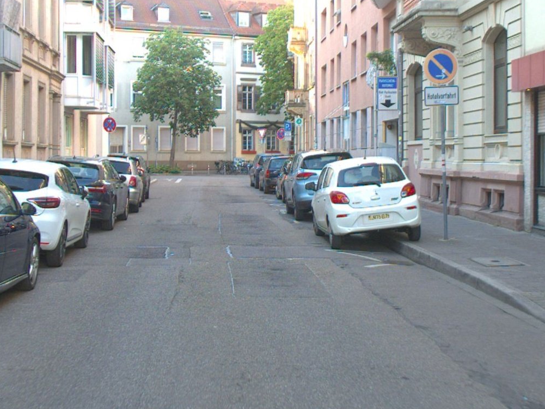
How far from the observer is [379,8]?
2980cm

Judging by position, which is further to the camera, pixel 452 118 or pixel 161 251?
pixel 452 118

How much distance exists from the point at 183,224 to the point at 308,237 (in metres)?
4.25

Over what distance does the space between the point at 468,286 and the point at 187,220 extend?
11.7 m

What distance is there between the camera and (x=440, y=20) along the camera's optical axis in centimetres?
2051

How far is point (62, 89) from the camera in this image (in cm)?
3489

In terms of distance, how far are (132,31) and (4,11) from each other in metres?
54.3

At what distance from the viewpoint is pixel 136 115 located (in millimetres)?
71285

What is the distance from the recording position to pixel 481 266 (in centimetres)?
1189

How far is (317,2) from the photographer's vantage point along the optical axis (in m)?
47.3

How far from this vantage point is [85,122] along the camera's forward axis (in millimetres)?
42307

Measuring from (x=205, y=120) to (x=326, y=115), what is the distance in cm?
2929

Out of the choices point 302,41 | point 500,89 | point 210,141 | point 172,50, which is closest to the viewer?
point 500,89

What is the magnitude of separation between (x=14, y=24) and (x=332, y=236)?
40.0 ft

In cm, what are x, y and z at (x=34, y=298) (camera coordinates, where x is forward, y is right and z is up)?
(989, -268, -101)

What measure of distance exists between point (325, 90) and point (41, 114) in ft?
61.7

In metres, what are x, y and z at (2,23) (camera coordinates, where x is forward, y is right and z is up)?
(22.38, -6.99, 4.45)

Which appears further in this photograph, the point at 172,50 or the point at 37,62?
the point at 172,50

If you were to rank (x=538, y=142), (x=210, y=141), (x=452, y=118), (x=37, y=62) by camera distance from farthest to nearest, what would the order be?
(x=210, y=141) → (x=37, y=62) → (x=452, y=118) → (x=538, y=142)

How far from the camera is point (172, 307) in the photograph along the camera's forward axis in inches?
362

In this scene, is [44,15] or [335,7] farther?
[335,7]

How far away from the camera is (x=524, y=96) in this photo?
16826 mm

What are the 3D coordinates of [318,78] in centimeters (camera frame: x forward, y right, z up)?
(4763, 248, 655)
